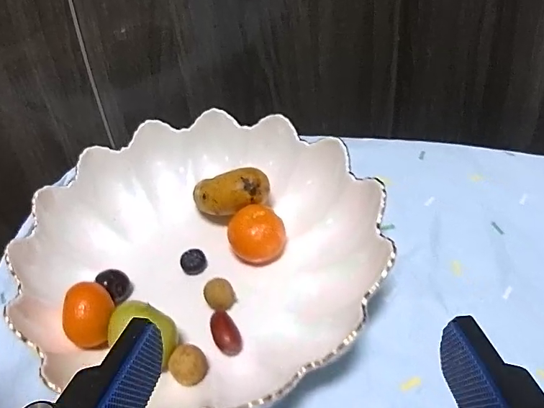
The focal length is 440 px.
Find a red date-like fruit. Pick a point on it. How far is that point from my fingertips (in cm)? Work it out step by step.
Where the fingertips would meet: at (305, 325), depth ≈ 12.9 cm
Red date-like fruit: at (224, 332), depth ≈ 28.8 cm
Forward = object depth - fingertip depth = 28.8 - 12.9 = 15.9 cm
Right of the fingertips ≈ -5.3 cm
Down from the fingertips ≈ 5.0 cm
Straight-line distance = √(forward² + right² + down²) = √(15.9² + (-5.3)² + 5.0²) = 17.5 cm
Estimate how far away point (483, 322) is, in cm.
30.3
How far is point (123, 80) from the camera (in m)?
0.48
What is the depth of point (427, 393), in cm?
26.8
